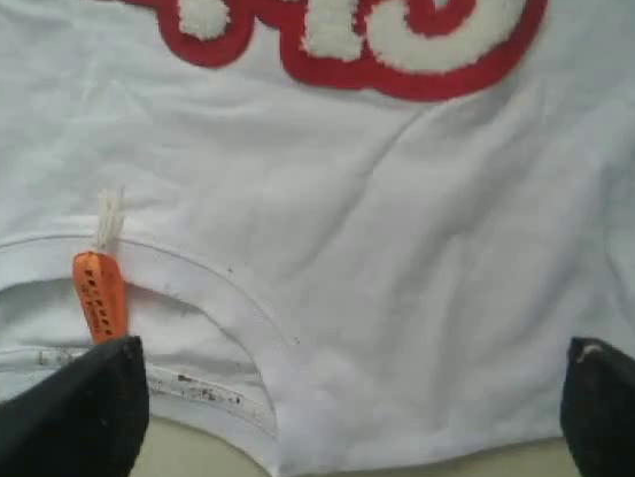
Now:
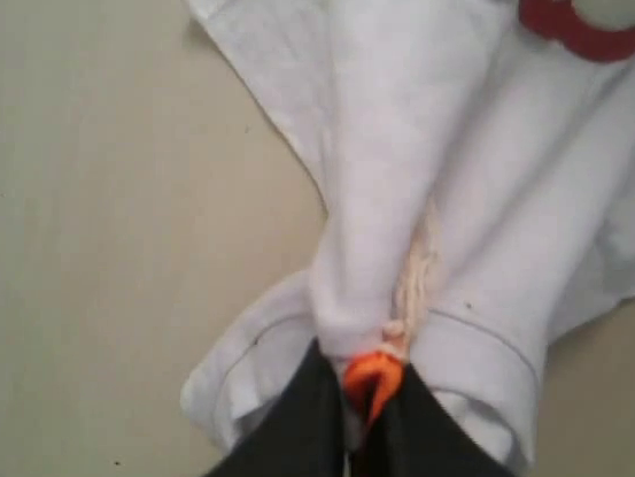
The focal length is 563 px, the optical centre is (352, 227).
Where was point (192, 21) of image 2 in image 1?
out of view
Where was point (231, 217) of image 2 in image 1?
out of view
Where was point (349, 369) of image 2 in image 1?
moved
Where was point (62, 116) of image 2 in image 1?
out of view
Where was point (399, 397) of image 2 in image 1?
on the gripper
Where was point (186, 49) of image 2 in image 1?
out of view
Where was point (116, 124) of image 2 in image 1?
out of view
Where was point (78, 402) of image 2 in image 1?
out of view
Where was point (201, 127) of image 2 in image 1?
out of view
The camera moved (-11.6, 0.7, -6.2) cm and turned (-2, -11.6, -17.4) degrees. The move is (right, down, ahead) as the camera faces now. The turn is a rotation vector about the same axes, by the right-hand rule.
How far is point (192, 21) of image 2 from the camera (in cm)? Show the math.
In image 1: out of view, so can't triangulate
Depth: about 36.5 cm
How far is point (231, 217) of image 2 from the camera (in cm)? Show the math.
In image 1: out of view, so can't triangulate
Depth: about 37.6 cm
